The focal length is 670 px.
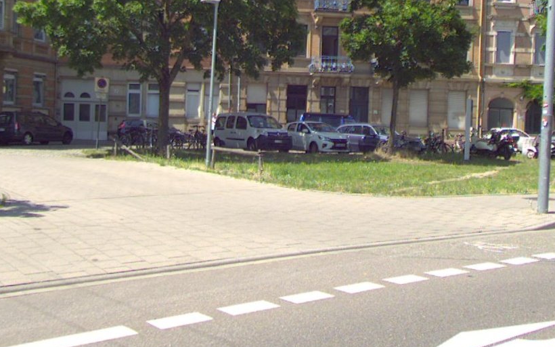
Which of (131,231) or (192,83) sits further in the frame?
(192,83)

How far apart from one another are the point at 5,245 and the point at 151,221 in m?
2.34

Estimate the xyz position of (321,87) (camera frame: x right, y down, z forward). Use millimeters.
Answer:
(3047, -5776, 46481)

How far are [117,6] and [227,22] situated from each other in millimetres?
5244

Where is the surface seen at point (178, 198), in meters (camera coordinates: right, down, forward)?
(-1.81, 0.45, 12.23)

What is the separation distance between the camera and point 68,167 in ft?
59.4

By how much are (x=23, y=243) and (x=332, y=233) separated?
4.22 metres

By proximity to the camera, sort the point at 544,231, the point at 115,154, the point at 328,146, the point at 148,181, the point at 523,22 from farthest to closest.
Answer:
the point at 523,22, the point at 328,146, the point at 115,154, the point at 148,181, the point at 544,231

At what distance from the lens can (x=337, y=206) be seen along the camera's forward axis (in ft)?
39.9

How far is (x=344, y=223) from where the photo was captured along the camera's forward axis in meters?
10.5

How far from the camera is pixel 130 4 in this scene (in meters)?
20.4

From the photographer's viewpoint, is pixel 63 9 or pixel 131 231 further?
pixel 63 9

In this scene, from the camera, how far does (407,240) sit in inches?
385

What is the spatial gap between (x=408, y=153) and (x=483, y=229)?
51.9 ft

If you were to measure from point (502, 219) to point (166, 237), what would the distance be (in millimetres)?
6353

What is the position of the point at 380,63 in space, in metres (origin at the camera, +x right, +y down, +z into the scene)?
(4.14, -4.30, 27.29)

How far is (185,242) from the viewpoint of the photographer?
28.0 feet

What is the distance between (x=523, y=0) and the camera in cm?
4288

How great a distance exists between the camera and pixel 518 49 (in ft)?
141

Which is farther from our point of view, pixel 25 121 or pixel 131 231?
pixel 25 121

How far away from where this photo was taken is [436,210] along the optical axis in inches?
492

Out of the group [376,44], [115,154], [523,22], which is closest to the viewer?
[115,154]

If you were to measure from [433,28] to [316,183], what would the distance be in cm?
1099
